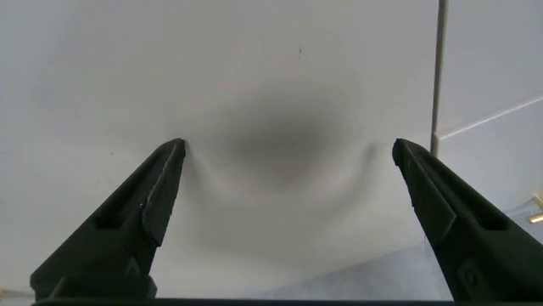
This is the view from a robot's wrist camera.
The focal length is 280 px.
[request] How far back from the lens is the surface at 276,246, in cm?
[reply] 26.0cm
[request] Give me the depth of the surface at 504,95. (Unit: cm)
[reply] 14.5cm
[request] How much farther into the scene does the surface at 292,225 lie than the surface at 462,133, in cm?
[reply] 6.1cm
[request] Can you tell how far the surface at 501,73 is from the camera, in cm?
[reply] 13.2cm
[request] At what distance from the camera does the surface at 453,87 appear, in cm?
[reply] 13.3cm
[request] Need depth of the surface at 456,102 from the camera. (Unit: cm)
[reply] 14.3cm
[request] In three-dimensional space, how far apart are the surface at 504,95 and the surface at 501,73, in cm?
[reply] 2.0cm
